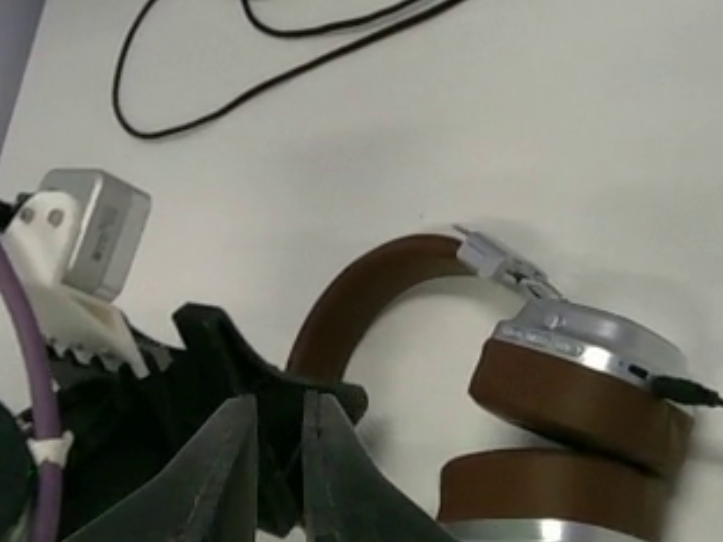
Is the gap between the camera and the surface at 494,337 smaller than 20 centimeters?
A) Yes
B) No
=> B)
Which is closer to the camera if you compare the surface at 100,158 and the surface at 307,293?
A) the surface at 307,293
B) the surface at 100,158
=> A)
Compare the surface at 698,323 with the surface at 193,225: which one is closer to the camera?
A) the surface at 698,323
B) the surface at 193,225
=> A)
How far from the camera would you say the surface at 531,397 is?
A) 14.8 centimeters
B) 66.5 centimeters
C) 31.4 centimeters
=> C)
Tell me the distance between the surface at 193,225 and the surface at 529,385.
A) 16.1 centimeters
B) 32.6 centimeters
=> B)
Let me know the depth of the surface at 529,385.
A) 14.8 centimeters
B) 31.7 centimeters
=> B)
